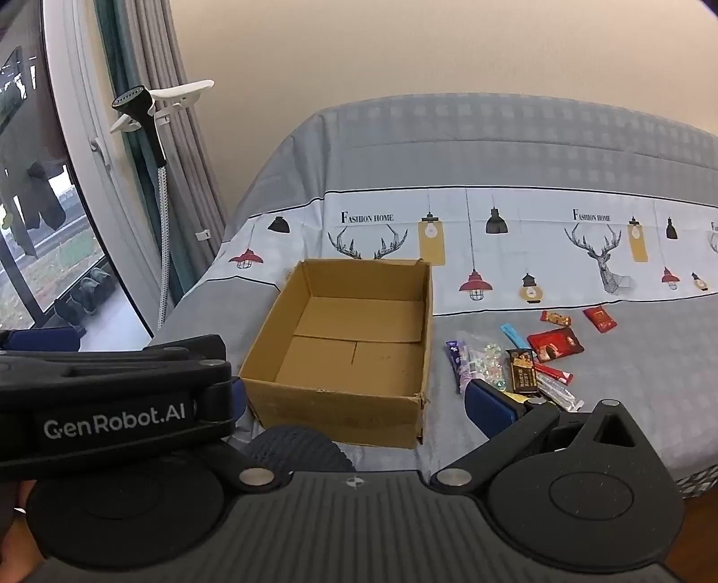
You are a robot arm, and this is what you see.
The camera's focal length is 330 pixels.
<question>Which is the more distant of the point at x=643, y=349 and the point at x=323, y=89?
a) the point at x=323, y=89
b) the point at x=643, y=349</question>
<answer>a) the point at x=323, y=89</answer>
<question>Judging by depth only, is the point at x=169, y=295 nearer to the viewer than the point at x=642, y=250?
a) Yes
b) No</question>
<answer>b) No</answer>
<question>Is the point at x=379, y=184 at less than 40 cm from the camera?
a) Yes
b) No</question>
<answer>b) No</answer>
<question>Estimate the distance that separates the point at x=643, y=349 and the point at x=380, y=49.
a) 104.1 cm
b) 50.0 cm
c) 217.0 cm
d) 452.3 cm</question>
<answer>a) 104.1 cm</answer>
<question>depth from camera for the point at x=78, y=227
a) 241.7 cm
b) 470.5 cm</question>
<answer>a) 241.7 cm</answer>
<question>How far from the camera would you say the point at x=380, y=49 is?
a) 78.1 cm
b) 17.5 cm
c) 164.9 cm
d) 37.0 cm</question>
<answer>a) 78.1 cm</answer>
<question>Estimate how far the point at x=642, y=250 lies from the point at x=78, y=227 in the physical scene.
a) 401.5 cm
b) 760.9 cm</question>
<answer>a) 401.5 cm</answer>
